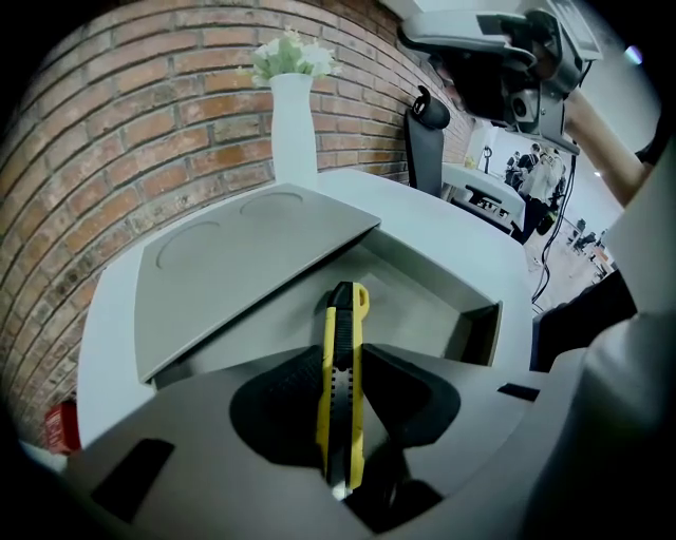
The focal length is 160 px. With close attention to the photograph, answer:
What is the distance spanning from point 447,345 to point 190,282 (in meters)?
0.21

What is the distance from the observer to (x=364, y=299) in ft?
0.40

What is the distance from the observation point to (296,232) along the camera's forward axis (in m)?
0.14

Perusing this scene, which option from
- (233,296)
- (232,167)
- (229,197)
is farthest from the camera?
(229,197)

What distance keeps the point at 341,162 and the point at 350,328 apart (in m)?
0.57

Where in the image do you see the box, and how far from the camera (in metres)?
[481,316], 0.118 metres

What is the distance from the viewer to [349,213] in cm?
16.8

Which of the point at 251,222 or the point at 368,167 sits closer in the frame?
the point at 251,222

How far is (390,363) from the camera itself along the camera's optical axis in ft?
0.22

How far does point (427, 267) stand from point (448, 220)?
0.723 ft

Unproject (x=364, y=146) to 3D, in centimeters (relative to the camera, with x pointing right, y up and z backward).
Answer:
(9.8, 47.6, -52.1)

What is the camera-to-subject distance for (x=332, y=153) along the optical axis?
0.45m

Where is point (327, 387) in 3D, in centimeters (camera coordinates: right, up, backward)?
(-0.7, -7.2, -8.4)

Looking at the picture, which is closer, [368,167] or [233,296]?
[233,296]

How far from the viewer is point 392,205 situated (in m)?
0.31

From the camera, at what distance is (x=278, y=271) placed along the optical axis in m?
0.10

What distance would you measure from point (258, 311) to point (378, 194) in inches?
13.57

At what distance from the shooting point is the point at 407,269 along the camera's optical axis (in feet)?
0.52
